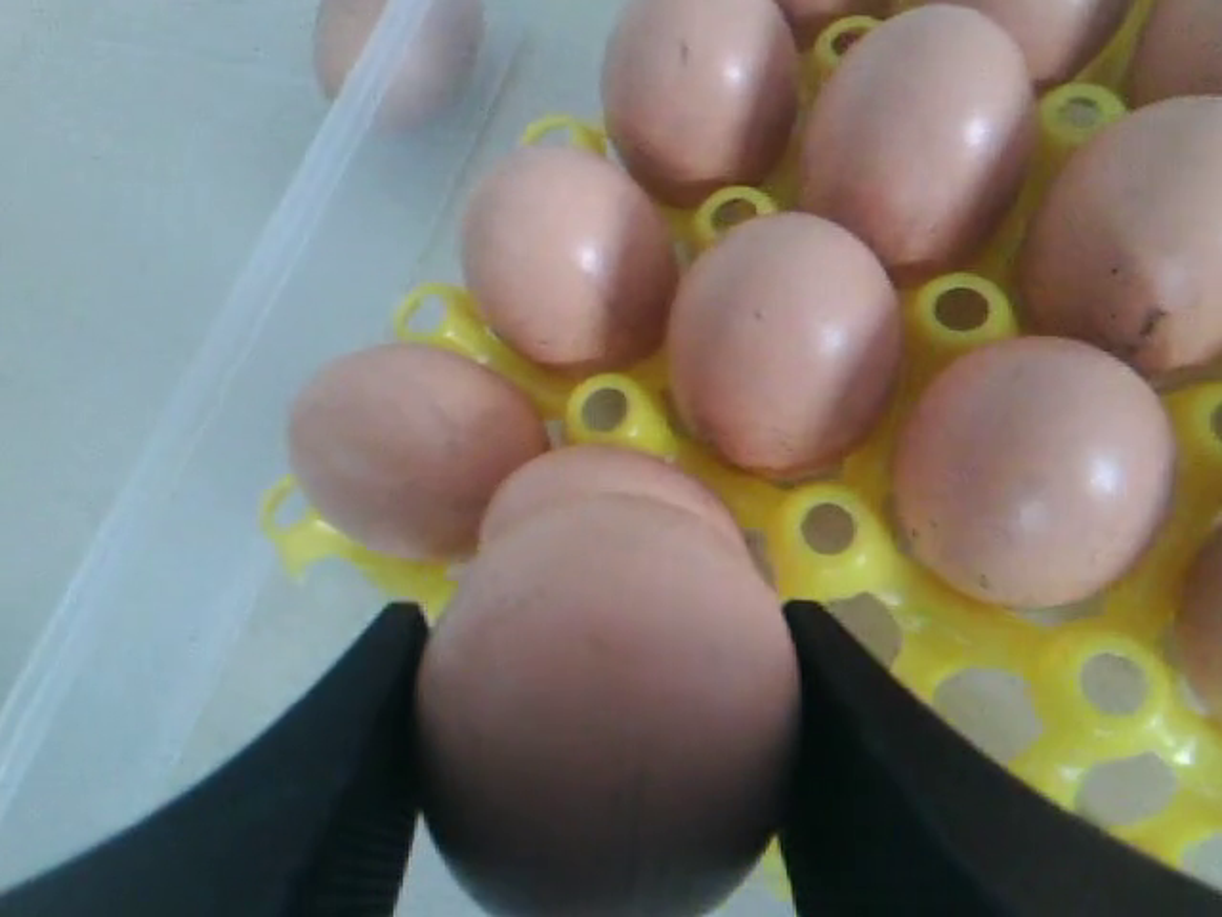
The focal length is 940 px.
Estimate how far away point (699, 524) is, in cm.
10.6
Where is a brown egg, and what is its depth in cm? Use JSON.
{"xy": [697, 71], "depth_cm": 19.7}
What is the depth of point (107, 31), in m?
0.335
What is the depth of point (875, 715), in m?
0.090
